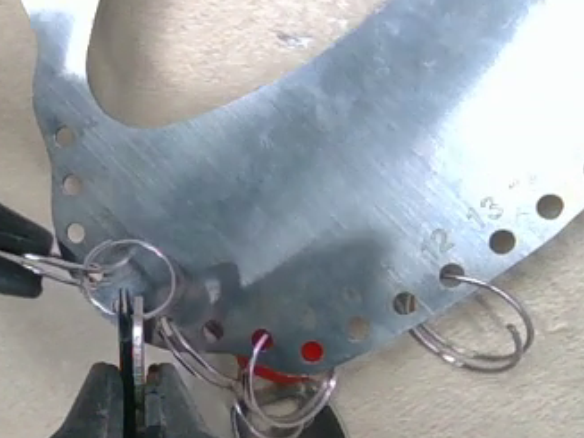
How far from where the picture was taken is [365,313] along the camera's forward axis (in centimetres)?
15.5

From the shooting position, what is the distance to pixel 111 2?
0.169 m

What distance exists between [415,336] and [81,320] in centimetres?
7.6

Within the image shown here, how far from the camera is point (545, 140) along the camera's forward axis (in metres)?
0.148

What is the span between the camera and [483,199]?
150 millimetres

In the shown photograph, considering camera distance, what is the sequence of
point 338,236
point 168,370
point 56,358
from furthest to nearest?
point 56,358
point 338,236
point 168,370

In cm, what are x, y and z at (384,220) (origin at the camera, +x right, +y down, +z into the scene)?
(1.7, 0.1, 15.3)

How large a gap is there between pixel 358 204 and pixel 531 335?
1.61 inches

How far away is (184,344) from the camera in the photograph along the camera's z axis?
0.161 metres

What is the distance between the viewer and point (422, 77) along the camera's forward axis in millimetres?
152

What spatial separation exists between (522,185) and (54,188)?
9.4cm

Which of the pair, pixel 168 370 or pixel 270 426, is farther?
pixel 270 426

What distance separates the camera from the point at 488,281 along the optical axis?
15.1cm

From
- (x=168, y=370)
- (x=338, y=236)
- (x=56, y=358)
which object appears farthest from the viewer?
(x=56, y=358)

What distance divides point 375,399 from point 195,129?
6.7 cm

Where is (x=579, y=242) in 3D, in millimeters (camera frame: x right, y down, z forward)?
(51, 5, 154)

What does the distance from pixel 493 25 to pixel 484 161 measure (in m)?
0.024

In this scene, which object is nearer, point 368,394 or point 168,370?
point 168,370

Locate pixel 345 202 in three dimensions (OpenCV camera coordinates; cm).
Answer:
(0.9, -0.3, 15.5)

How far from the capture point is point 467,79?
0.491 ft

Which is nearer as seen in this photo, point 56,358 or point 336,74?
point 336,74

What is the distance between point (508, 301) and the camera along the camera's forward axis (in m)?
0.156
